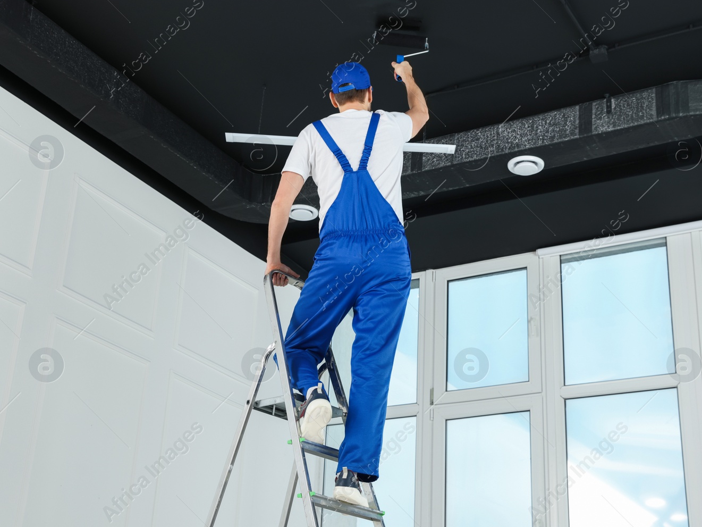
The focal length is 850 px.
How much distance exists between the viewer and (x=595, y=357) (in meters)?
5.31

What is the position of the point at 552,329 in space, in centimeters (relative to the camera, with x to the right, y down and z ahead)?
(130, 43, 546)

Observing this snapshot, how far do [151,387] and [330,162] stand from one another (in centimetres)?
250

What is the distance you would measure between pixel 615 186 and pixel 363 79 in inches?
102

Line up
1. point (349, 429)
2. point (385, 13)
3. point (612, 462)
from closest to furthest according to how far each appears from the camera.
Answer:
point (349, 429), point (385, 13), point (612, 462)

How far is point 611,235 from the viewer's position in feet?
17.8

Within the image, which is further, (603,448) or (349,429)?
(603,448)

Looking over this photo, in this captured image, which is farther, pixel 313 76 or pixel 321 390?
pixel 313 76

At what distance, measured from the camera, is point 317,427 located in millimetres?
2438

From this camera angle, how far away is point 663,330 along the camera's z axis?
5.14m

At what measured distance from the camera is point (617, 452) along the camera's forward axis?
5.01m

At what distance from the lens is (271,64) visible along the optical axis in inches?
174

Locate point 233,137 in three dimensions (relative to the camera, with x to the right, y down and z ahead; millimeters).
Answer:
(-476, -509, 3465)

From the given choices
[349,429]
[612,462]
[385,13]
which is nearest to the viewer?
[349,429]

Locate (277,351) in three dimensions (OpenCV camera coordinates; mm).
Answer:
(-223, 265, 2584)

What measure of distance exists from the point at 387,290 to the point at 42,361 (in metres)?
2.25

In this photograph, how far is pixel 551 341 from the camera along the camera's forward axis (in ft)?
17.8

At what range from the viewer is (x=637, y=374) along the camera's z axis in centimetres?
512

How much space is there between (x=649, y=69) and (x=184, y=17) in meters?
2.35

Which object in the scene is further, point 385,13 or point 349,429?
point 385,13

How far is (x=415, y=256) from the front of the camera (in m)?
5.94

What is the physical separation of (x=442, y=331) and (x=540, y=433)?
988mm

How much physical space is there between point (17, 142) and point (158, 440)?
5.76 feet
